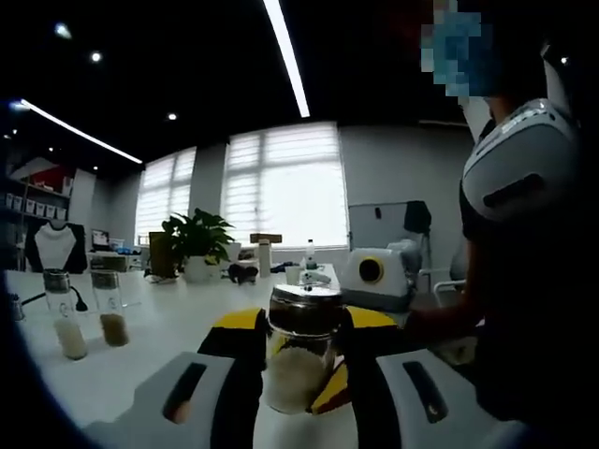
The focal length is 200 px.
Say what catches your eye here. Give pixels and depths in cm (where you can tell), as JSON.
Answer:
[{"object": "potted plant", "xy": [195, 245], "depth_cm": 83.2}, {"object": "glass seasoning bottle", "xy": [298, 360]}, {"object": "white table", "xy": [140, 346]}]

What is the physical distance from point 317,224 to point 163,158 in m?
3.39

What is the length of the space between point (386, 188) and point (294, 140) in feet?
4.67

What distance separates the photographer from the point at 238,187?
267.2 centimetres

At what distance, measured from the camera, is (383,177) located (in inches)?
88.63

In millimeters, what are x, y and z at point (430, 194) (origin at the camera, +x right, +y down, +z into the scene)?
(1547, -351, 2081)

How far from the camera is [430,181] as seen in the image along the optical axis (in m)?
2.10

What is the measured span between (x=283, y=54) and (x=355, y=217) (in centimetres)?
181.9

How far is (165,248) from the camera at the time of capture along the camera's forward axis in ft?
2.72

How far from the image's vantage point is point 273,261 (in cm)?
238.1

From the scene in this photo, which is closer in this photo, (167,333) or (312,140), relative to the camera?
(167,333)

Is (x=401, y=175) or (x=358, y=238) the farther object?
(x=401, y=175)

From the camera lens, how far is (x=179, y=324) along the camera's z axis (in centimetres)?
31.6

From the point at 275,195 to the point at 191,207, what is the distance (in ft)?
4.62

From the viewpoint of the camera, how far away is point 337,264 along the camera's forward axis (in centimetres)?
226.5

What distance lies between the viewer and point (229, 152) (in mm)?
2796

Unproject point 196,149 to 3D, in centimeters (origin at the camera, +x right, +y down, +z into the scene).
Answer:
(-193.1, -128.6, 289.9)

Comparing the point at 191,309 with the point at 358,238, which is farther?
the point at 358,238
